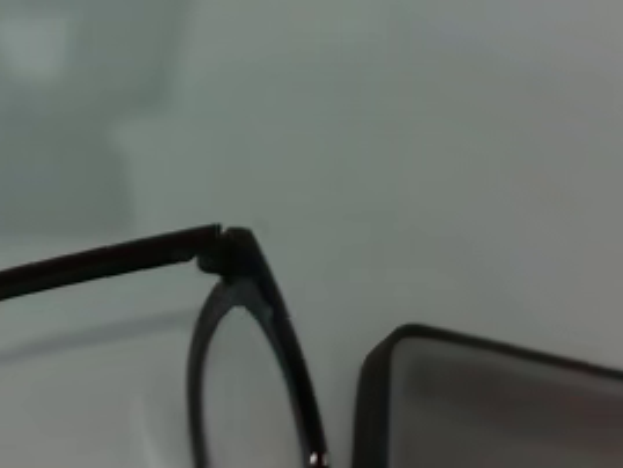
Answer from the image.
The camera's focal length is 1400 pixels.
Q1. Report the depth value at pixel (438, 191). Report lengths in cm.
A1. About 28.0 centimetres

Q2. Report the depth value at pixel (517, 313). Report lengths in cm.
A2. About 27.7 centimetres

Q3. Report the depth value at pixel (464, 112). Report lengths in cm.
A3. About 28.9 centimetres

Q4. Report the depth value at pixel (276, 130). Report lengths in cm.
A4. About 27.1 centimetres

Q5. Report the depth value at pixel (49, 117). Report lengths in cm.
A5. About 25.5 centimetres

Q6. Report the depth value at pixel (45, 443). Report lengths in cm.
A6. About 23.7 centimetres

